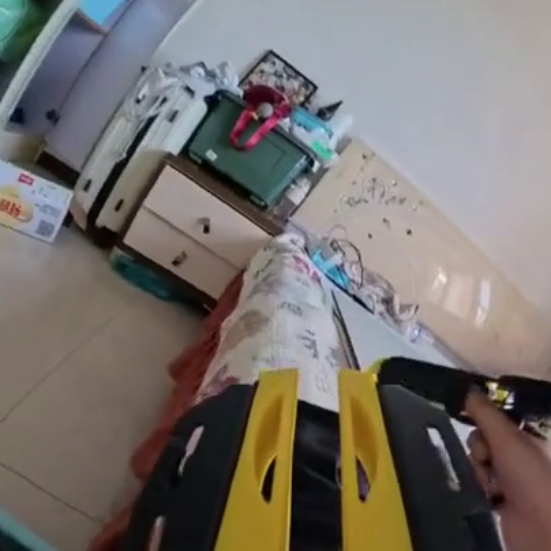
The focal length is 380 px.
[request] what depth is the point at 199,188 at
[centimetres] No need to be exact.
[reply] About 169 cm
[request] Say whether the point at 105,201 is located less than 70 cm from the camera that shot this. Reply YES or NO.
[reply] NO
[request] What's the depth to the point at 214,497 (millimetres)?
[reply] About 71 mm
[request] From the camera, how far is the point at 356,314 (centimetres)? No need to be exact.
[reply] About 130 cm
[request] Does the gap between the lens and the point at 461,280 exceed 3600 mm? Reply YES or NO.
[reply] NO
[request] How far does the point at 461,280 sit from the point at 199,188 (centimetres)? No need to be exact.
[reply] About 176 cm
